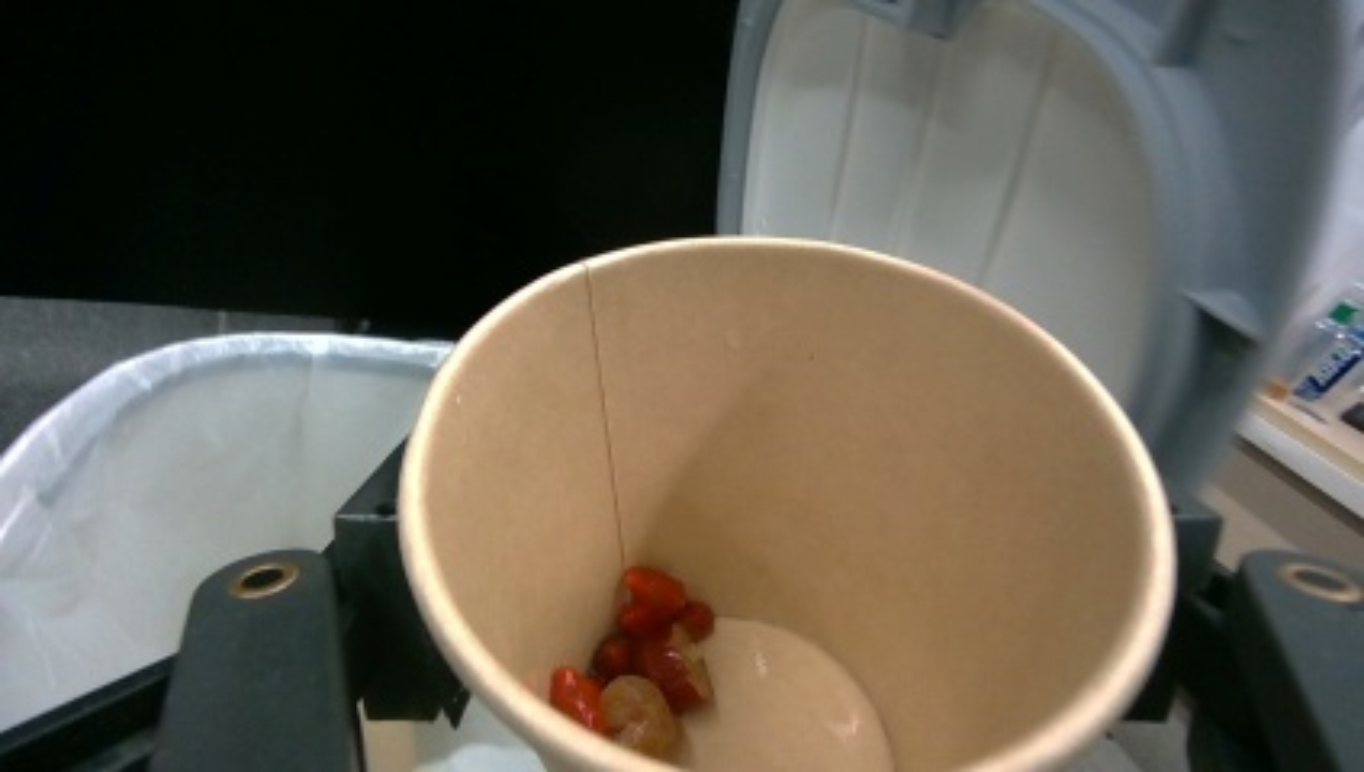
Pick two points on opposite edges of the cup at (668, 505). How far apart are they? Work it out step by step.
Real span: about 7.3 cm
Opposite edges: (400, 505), (1162, 505)
Apparent span = 1162 - 400 = 762 px
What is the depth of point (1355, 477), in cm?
105.2
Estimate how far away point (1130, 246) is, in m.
0.110
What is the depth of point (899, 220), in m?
0.172
